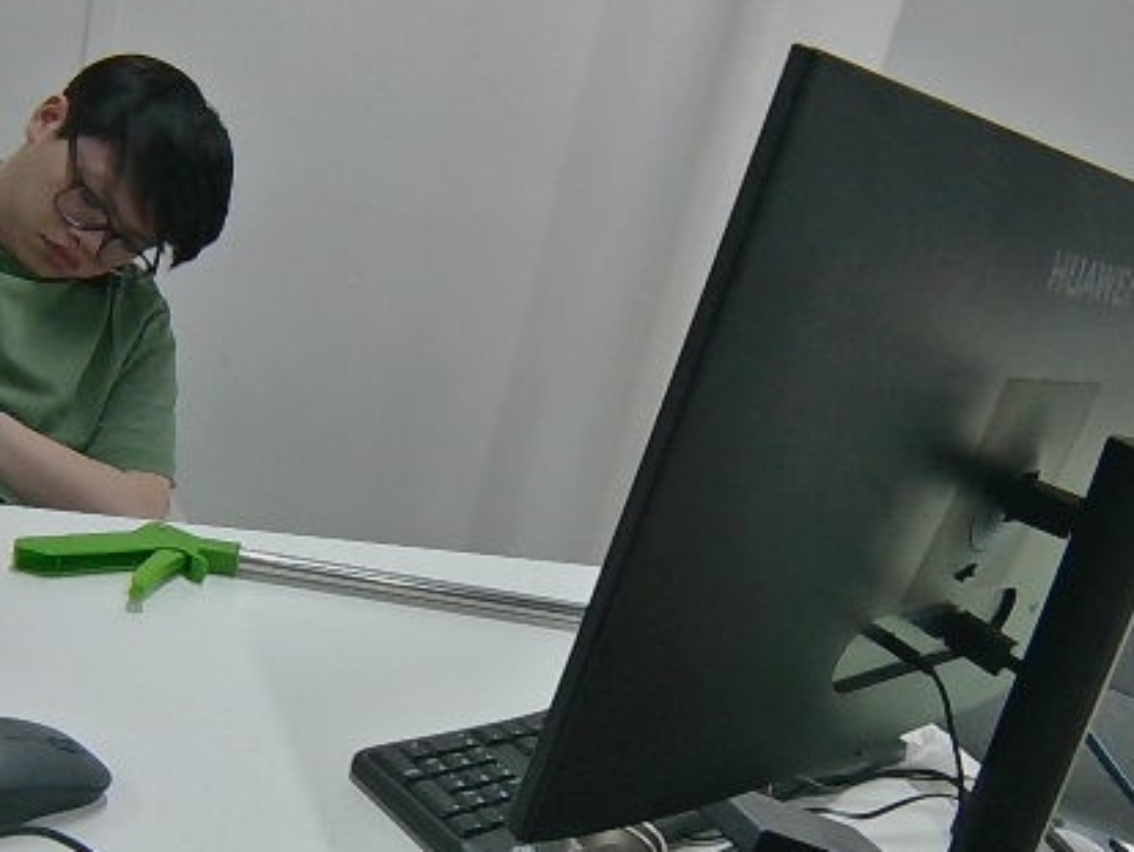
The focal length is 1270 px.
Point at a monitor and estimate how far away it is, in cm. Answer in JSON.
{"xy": [943, 303], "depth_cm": 51.5}
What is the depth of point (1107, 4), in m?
1.81
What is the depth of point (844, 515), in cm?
54.4
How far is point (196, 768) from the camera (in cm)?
74.2
